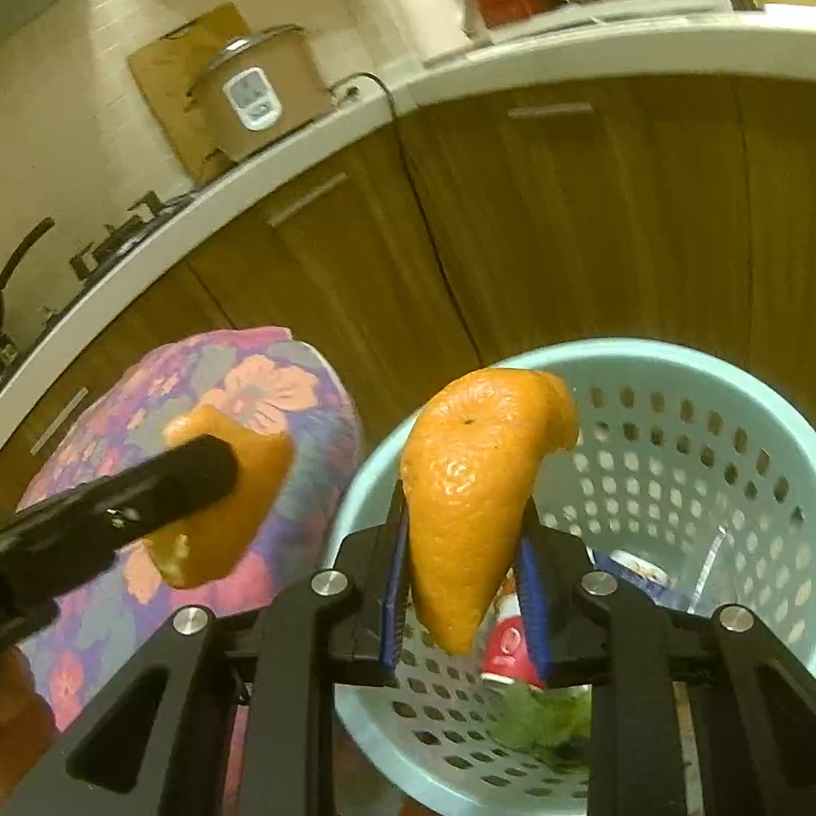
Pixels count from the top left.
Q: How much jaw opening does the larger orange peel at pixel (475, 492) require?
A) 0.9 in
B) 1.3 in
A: B)
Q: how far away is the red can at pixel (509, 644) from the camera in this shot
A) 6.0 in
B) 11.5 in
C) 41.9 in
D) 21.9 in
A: B)
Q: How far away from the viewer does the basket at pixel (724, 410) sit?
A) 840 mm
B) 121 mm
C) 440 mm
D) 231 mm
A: D)
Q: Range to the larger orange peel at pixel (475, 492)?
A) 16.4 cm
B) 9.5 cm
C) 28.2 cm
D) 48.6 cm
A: B)
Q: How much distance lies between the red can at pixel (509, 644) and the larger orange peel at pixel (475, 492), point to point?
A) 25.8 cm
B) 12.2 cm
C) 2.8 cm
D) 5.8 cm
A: A)
